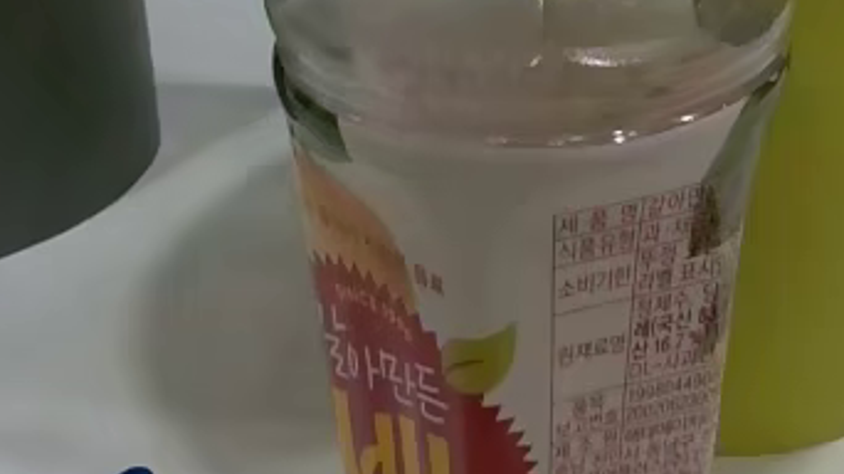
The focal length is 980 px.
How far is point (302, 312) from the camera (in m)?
0.303
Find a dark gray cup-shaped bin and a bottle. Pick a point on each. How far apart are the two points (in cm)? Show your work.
Dark gray cup-shaped bin: pixel (40, 43), depth ≈ 31.2 cm
Bottle: pixel (529, 25), depth ≈ 10.0 cm
Gap in the image plane ≈ 15.8 cm
Depth gap = 31.2 - 10.0 = 21.2 cm
Total distance = √(gap in the image plane² + depth gap²) = √(15.8² + 21.2²) = 26.4 cm
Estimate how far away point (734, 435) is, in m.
0.242
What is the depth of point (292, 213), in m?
0.350
